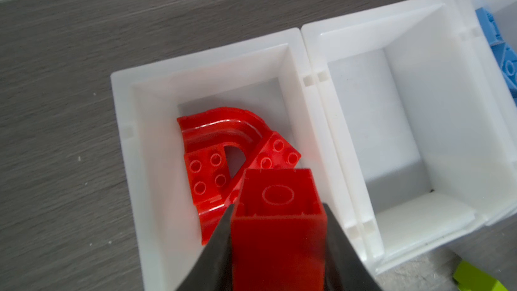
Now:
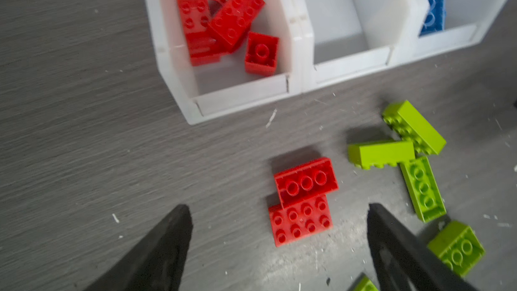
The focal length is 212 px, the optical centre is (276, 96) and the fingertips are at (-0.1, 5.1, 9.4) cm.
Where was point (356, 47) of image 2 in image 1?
[415, 183]
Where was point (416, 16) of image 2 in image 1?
out of view
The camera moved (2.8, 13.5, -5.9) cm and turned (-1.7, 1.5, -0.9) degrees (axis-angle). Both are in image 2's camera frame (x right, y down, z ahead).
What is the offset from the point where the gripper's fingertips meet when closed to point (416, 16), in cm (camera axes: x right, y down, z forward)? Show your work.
In image 1: out of view, so can't triangulate
Depth ≈ 20.9 cm
Right of the camera ≈ 13.7 cm
Down from the camera ≈ -7.3 cm
Offset = (right, down, depth) - fingertips = (13.7, -7.3, 20.9) - (-0.1, 5.1, 9.4) = (13.8, -12.4, 11.5) cm
Would closing now pinch that exact spot? no
